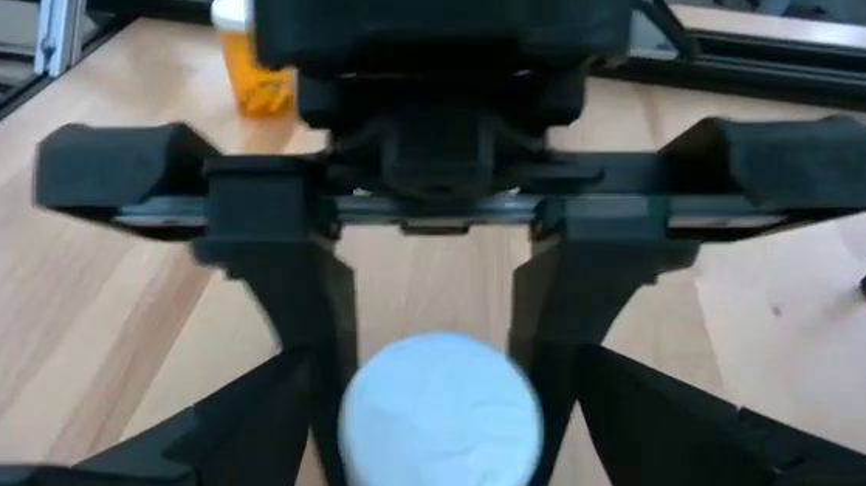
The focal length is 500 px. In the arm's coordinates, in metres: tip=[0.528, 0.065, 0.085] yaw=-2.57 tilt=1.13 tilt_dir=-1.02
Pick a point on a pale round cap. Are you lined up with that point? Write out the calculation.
Pale round cap: at (440, 420)
Where the gripper would land, going straight down: (444, 361)
Offset right in the picture ≈ -0.002 m
Offset up in the picture ≈ -0.014 m
Picture right, in the arm's axes = (cos(yaw), sin(yaw)) = (cos(-2.57), sin(-2.57)) = (-0.841, -0.541)
Picture up, in the arm's axes = (-sin(yaw), cos(yaw)) = (0.541, -0.841)
Move = offset right × picture right + offset up × picture up = -0.002 × (-0.841, -0.541) + (-0.014) × (0.541, -0.841) = (-0.006, 0.013) m
Goal = tip + move = (0.528, 0.065) + (-0.006, 0.013) = (0.522, 0.078) m
Distance to move = √((-0.006)² + 0.013²) = 0.014 m
Lined up (within 0.02 m)? 0.014 < 0.02, so yes
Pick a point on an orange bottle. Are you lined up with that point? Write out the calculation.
Orange bottle: at (261, 87)
Where the gripper would land, going straight down: (444, 361)
Offset right in the picture ≈ -0.095 m
Offset up in the picture ≈ 0.246 m
Picture right, in the arm's axes = (cos(yaw), sin(yaw)) = (cos(-2.57), sin(-2.57)) = (-0.841, -0.541)
Picture up, in the arm's axes = (-sin(yaw), cos(yaw)) = (0.541, -0.841)
Move = offset right × picture right + offset up × picture up = -0.095 × (-0.841, -0.541) + 0.246 × (0.541, -0.841) = (0.213, -0.155) m
Goal = tip + move = (0.528, 0.065) + (0.213, -0.155) = (0.741, -0.090) m
Distance to move = √(0.213² + (-0.155)²) = 0.263 m
Lined up (within 0.02 m)? 0.263 ≥ 0.02, so no
